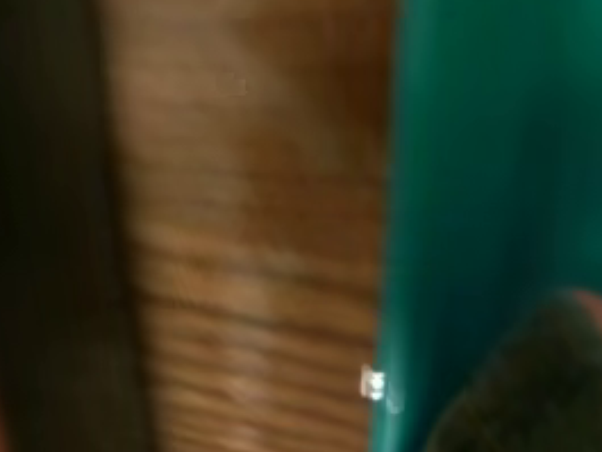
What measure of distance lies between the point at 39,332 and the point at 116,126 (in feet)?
0.142

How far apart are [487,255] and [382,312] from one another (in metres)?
0.021

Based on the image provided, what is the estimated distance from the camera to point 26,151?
0.128m

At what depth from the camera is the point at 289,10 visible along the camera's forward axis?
106 mm

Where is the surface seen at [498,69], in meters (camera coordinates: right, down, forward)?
(0.026, -0.020, 0.094)

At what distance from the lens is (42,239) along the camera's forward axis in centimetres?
13.4

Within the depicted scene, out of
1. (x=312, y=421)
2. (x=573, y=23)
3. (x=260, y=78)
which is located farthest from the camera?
(x=312, y=421)

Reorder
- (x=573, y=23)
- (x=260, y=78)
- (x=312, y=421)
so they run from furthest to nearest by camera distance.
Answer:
(x=312, y=421)
(x=260, y=78)
(x=573, y=23)

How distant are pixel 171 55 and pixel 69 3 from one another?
0.015 meters

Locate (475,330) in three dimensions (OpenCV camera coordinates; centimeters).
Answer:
(2.6, 1.6, 10.8)

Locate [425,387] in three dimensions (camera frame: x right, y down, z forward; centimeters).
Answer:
(2.0, 2.6, 11.8)

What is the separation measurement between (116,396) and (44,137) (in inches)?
1.89

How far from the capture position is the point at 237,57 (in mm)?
111

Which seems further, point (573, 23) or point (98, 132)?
point (98, 132)

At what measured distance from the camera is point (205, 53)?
11.3 cm

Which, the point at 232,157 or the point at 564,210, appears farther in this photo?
the point at 232,157

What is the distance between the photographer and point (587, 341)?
3.54 inches

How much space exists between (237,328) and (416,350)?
3.2 cm

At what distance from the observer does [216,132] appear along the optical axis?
4.60 inches

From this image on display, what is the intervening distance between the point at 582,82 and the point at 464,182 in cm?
2.1

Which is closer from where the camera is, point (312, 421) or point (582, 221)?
point (582, 221)

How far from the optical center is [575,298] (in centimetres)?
9.8

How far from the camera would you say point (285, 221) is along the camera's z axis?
118 millimetres
